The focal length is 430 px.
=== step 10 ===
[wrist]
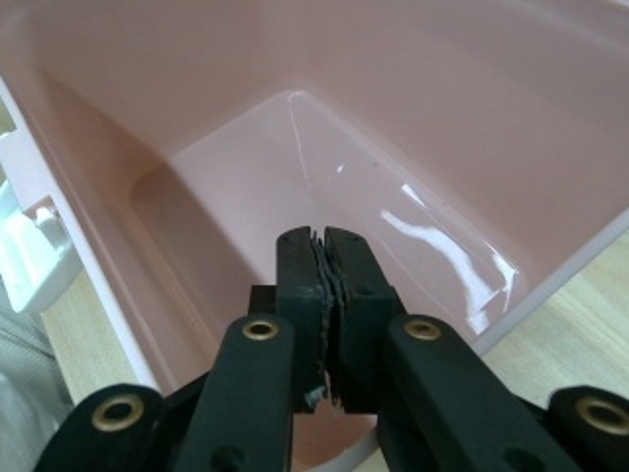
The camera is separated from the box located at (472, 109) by 19.9 cm.
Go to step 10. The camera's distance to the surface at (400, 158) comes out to 25.9 cm.
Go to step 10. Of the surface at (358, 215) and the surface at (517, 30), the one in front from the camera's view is the surface at (517, 30).
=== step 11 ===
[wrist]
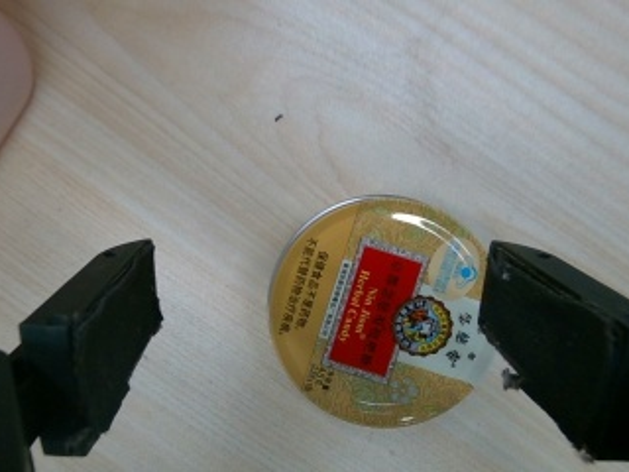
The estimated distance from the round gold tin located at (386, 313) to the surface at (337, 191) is 4.6 cm.
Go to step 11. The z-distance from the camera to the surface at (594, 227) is 15.5 cm.
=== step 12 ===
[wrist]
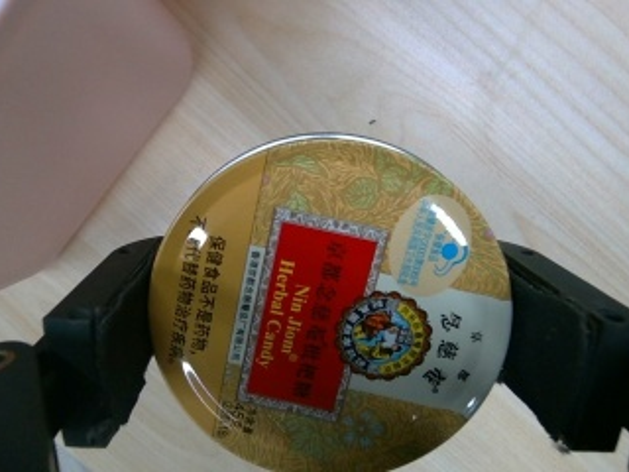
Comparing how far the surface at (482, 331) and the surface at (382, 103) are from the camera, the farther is the surface at (382, 103).
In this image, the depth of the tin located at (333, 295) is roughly 7.1 cm.
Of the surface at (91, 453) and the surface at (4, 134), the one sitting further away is the surface at (91, 453).
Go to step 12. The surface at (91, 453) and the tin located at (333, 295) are 23.3 cm apart.
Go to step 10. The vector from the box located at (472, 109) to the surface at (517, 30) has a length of 4.2 cm.
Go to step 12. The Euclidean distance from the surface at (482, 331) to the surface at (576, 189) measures 16.3 cm.
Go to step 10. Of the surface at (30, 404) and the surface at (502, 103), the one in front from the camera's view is the surface at (502, 103).
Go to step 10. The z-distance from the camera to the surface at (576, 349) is 20.2 cm.
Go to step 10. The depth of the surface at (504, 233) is 22.6 cm.
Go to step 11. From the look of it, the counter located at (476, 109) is 15.2 cm from the camera.
